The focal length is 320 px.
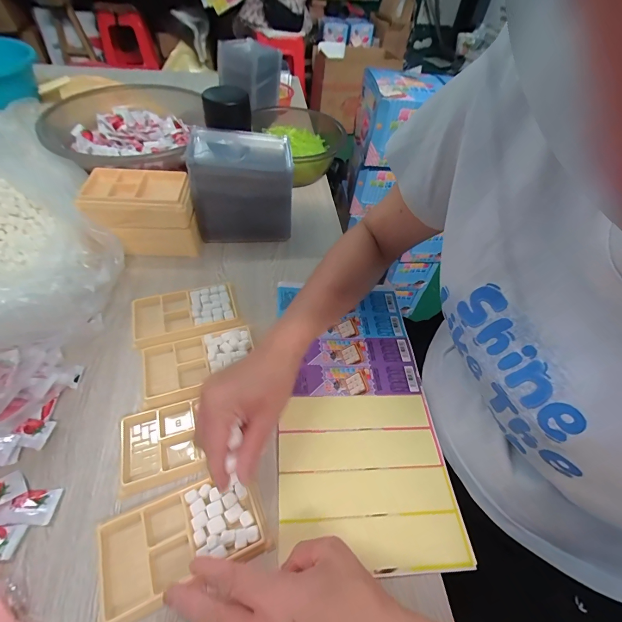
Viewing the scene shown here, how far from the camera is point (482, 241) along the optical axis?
245 millimetres

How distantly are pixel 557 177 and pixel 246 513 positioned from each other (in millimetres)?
353

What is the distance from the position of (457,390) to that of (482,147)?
23.7 centimetres

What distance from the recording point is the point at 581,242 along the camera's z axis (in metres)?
0.201

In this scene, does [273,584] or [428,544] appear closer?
[273,584]

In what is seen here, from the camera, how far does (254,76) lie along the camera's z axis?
650 millimetres

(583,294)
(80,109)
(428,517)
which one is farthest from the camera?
(80,109)

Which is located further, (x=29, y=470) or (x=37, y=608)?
(x=29, y=470)

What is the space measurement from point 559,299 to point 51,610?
0.441 m

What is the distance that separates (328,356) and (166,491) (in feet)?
0.721

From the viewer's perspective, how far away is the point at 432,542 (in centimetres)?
29.2

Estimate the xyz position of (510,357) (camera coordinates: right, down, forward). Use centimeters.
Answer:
(15.3, 3.6, 24.8)

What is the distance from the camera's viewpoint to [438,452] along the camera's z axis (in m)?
0.346

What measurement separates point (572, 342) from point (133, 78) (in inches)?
50.78

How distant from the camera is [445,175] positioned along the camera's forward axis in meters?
0.289

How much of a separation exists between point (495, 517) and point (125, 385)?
0.417 metres

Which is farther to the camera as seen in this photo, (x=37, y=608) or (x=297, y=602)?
(x=37, y=608)

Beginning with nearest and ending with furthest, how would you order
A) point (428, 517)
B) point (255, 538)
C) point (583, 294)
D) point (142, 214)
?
point (583, 294)
point (255, 538)
point (428, 517)
point (142, 214)

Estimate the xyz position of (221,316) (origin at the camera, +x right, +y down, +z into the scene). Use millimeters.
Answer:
(-119, 7, 427)

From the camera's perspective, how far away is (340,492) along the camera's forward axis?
313mm

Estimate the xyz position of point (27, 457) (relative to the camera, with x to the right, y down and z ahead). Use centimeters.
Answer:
(-27.5, 14.2, 31.2)

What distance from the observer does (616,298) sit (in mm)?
191

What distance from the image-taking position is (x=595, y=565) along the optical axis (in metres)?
0.288
